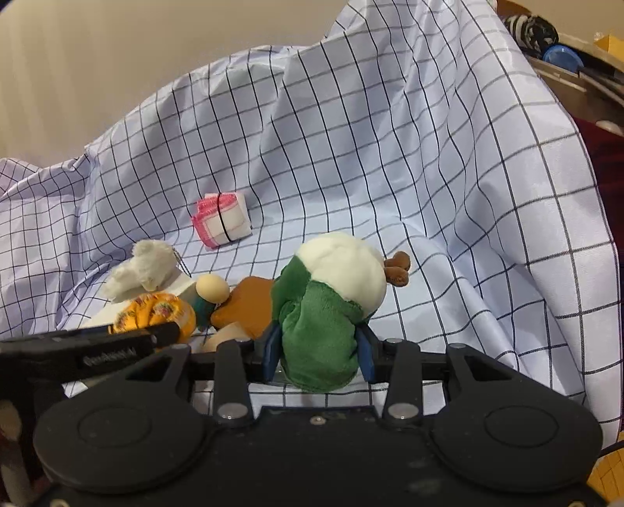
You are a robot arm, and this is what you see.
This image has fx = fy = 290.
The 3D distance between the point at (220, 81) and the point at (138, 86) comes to 0.19 metres.
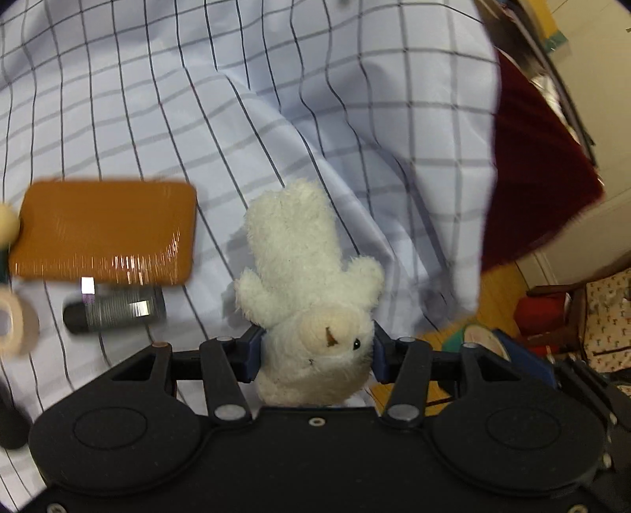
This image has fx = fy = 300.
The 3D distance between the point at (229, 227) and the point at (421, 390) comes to 0.17 metres.
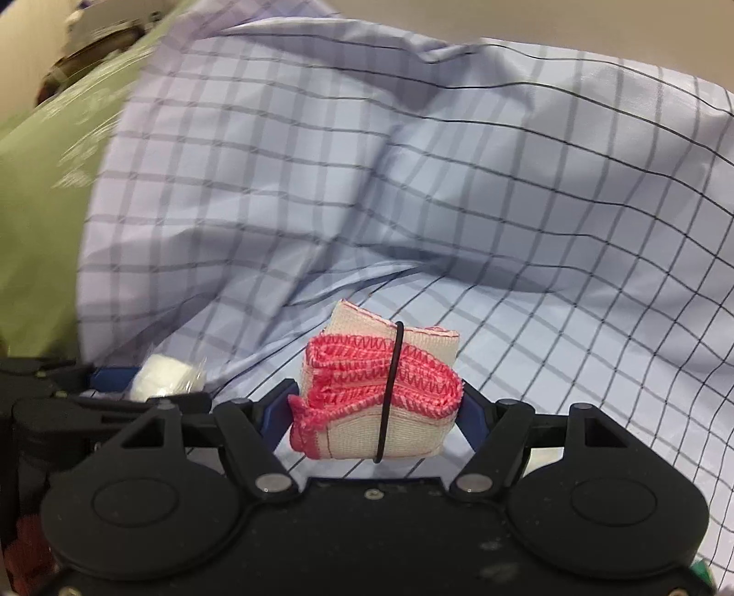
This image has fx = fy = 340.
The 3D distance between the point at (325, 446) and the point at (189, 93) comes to 0.32 metres.
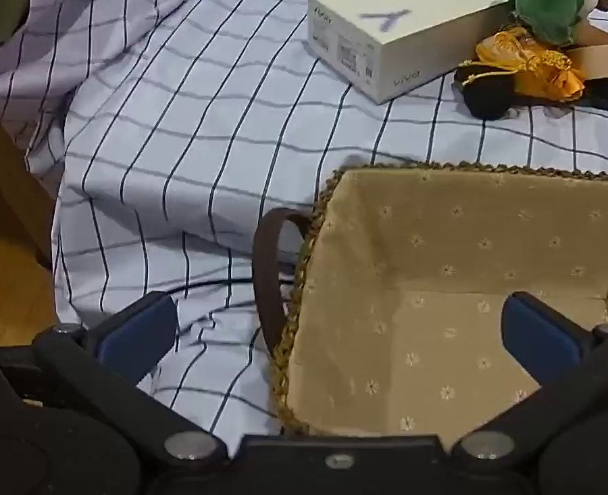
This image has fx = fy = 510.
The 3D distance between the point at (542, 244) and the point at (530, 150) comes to 0.07 metres.
